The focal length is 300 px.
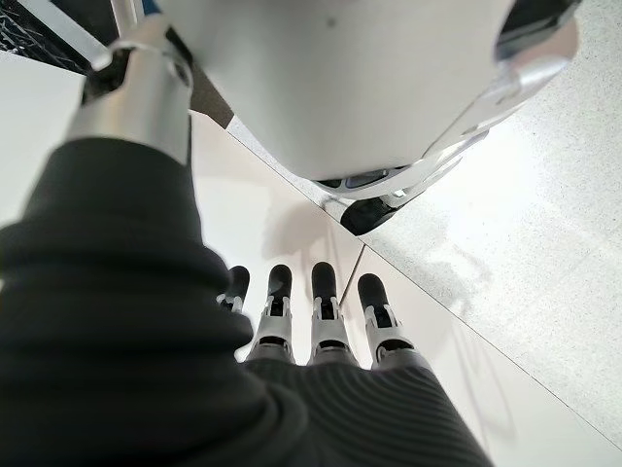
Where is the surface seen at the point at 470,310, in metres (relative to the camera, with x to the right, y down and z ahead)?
(0.338, 0.178, 0.585)

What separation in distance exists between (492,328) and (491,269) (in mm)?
111

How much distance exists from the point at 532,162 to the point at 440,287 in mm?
267

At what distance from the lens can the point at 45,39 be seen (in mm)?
591

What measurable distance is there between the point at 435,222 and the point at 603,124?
0.29 meters

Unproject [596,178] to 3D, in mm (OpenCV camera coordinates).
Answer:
(497, -62, 510)

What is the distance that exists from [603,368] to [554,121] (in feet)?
1.40

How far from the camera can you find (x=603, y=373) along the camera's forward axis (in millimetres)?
529

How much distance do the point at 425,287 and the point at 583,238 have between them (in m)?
0.26

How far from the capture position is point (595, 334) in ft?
1.74

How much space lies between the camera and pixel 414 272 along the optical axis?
608 mm

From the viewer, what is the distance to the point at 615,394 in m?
0.52

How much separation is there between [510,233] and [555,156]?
144 mm

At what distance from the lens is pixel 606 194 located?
1.664 ft

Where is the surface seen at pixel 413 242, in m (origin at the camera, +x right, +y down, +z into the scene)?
(0.241, 0.052, 0.604)

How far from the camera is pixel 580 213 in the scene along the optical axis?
1.714 feet

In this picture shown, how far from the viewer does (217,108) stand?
2.106ft

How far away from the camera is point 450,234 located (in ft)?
1.92
